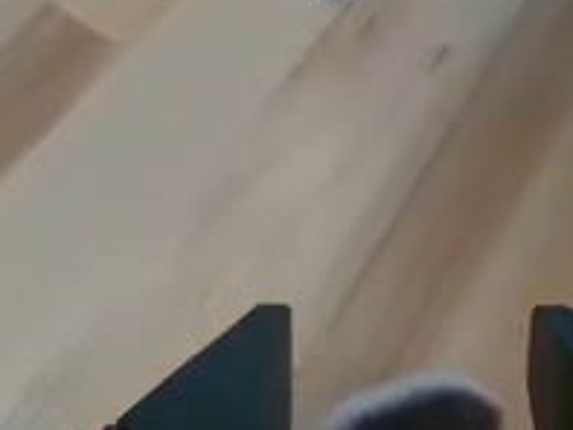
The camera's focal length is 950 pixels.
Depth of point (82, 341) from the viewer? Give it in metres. about 0.253 metres
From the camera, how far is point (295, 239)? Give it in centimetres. about 28.2 centimetres
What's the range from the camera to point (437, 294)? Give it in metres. about 0.284 metres
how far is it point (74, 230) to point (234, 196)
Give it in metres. about 0.048 metres
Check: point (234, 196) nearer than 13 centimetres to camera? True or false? false
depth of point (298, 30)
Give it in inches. about 12.6 inches
